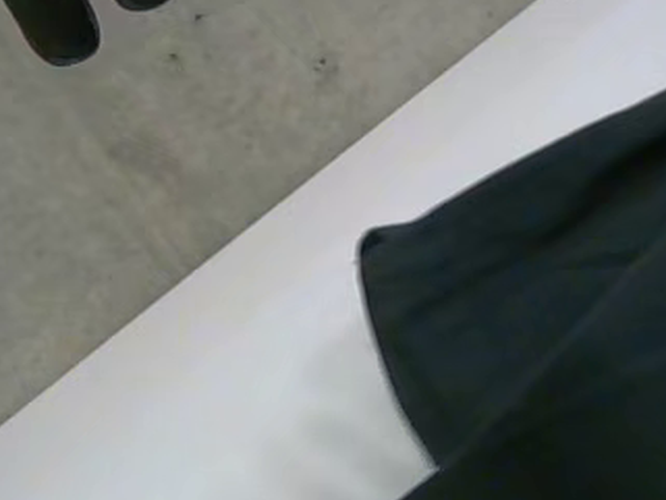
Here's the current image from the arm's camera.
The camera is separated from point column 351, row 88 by 75.0cm.
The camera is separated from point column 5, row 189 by 62.9cm.
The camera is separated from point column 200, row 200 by 69.7cm.
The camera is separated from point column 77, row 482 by 47.1cm.
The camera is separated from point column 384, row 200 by 57.1cm.
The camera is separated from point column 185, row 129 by 68.6cm.
